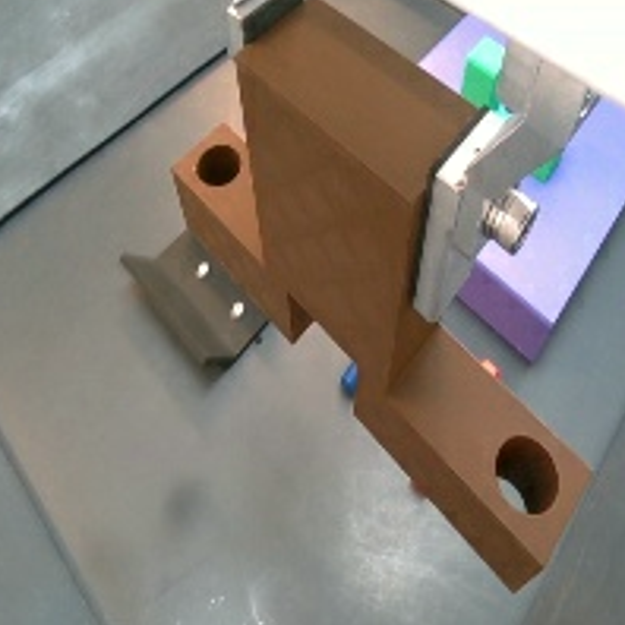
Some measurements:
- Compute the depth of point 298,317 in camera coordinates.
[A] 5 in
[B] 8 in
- B
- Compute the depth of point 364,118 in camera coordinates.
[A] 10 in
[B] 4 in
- B
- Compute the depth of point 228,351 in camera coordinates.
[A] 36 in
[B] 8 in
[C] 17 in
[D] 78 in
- C
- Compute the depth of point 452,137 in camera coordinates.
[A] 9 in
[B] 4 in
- B
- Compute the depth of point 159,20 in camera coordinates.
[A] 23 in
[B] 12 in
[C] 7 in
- A
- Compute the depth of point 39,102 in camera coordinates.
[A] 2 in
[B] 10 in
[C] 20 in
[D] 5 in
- C
